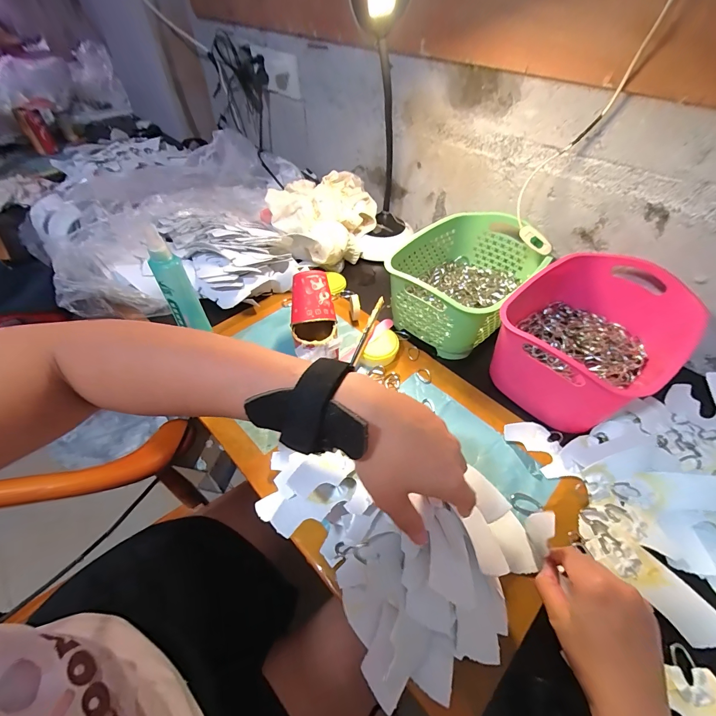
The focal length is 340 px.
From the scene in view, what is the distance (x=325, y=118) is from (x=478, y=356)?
2.209 ft

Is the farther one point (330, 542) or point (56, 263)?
point (56, 263)

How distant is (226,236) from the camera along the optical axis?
633 millimetres

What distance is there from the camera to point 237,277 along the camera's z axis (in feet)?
1.98

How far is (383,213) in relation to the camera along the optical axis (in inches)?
29.99

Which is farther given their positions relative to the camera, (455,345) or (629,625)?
(455,345)

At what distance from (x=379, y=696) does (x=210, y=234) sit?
69.9 cm

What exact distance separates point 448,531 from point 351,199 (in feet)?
2.10

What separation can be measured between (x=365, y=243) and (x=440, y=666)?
686 millimetres

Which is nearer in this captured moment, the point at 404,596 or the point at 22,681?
the point at 22,681

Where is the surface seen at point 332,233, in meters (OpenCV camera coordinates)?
(-0.050, -0.238, 0.660)

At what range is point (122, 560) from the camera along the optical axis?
481 mm

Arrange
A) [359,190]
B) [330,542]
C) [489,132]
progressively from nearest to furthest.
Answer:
[330,542] < [489,132] < [359,190]

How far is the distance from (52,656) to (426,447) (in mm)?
254

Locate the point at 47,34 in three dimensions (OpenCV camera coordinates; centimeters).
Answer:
(-154.7, -161.2, 171.6)

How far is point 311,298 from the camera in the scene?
0.50m

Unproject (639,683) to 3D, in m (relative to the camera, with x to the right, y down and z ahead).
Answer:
(0.201, 0.232, 0.246)

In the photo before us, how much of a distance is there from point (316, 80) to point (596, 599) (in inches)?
37.92

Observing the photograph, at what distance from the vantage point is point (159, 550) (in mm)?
490

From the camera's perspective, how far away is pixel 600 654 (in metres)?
0.26

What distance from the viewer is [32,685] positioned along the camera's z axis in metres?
0.19

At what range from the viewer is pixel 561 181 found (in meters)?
0.53

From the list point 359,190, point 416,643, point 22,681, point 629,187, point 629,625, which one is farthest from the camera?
point 359,190
